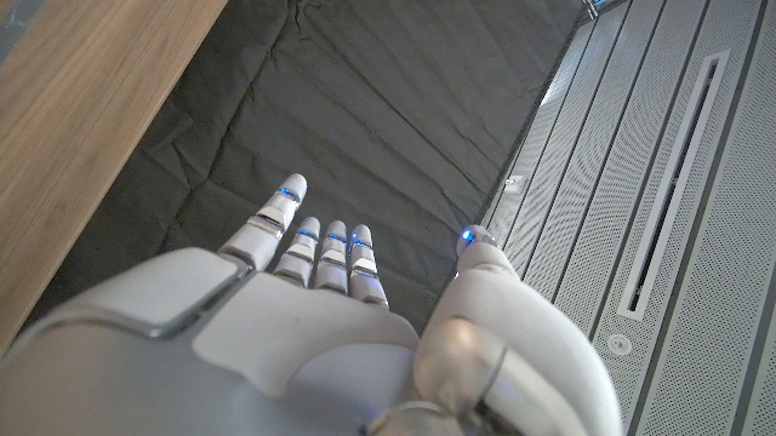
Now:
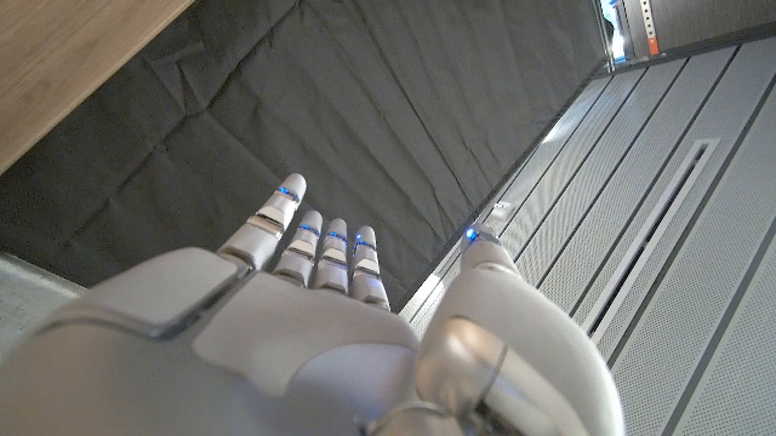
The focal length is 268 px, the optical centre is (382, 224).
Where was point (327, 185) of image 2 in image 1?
[335, 211]
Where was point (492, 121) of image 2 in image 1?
[484, 104]
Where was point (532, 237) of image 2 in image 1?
[553, 204]
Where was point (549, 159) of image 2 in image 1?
[552, 119]
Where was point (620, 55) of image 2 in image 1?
out of view
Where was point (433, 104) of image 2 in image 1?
[420, 106]
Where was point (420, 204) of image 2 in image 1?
[430, 206]
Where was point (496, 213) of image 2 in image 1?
[509, 189]
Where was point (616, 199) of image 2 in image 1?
[632, 142]
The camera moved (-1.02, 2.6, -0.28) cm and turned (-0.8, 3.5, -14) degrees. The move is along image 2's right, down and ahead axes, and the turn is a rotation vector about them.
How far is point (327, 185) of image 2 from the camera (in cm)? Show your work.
Same point in image 1: (335, 211)
Lens distortion: small
Without the rotation = (335, 211) rotated by (0.8, -3.5, 14) degrees = (323, 194)
Parallax in y = 194 - 185 = 9 px, too small to triangulate
Depth by eye ≈ 69.4 cm
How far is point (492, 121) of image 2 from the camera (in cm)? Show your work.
Same point in image 1: (484, 104)
Lens distortion: small, but non-square pixels can throw off triangulation
Depth by eye ≈ 90.3 cm
